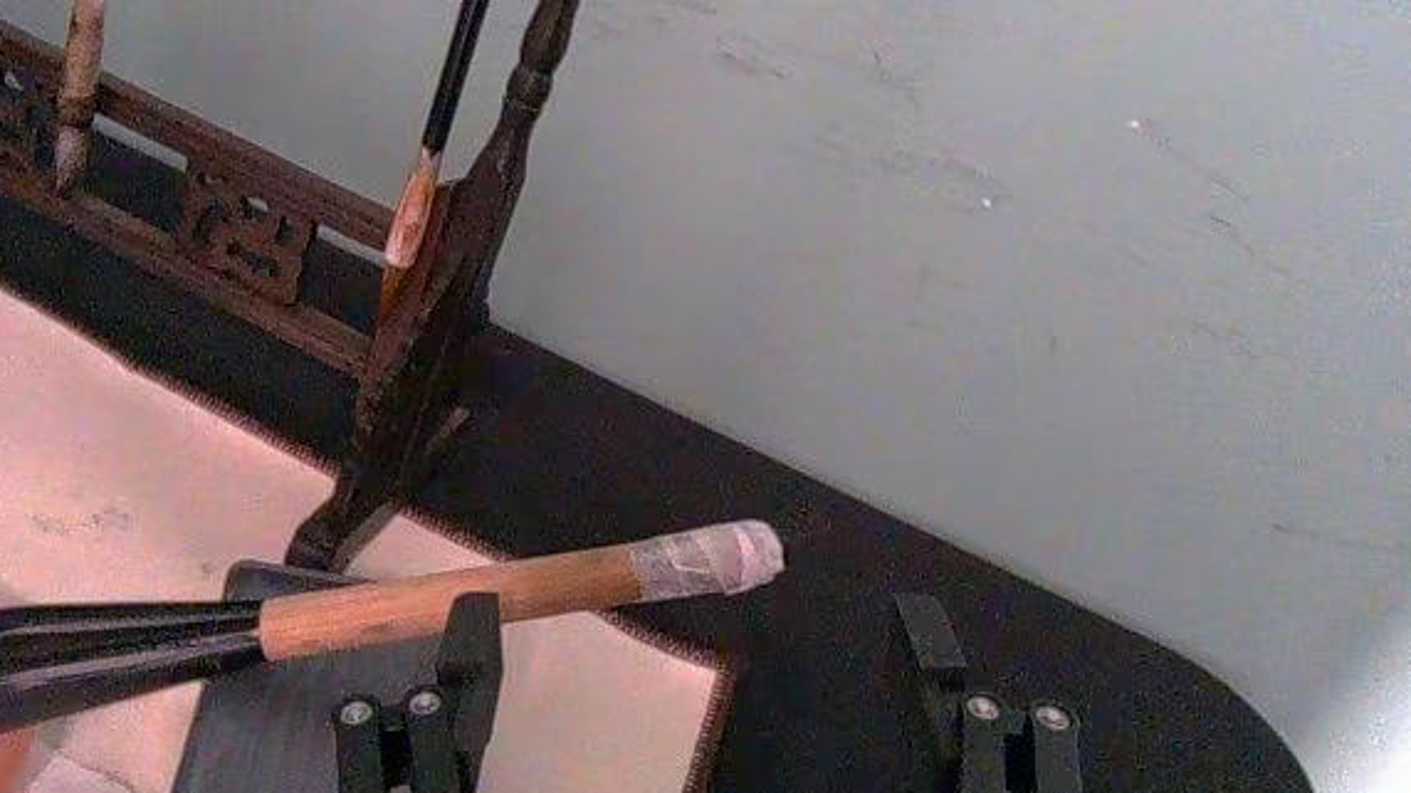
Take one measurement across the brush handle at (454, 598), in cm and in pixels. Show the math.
Real size ≈ 11.4 cm
Opposite edges: (260, 627), (779, 550)
Apparent size = √((779 − 260)² + (627 − 550)²) = 525 px
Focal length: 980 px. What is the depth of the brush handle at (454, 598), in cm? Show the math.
Distance = focal length × real size ÷ apparent size = 980 × 11.4 ÷ 525 = 21.3 cm
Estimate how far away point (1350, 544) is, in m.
0.42
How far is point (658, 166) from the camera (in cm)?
44.8
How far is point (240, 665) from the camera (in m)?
0.21
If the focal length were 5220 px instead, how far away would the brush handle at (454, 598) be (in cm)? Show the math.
Distance = focal length × real size ÷ apparent size = 5220 × 11.4 ÷ 525 = 113.3 cm
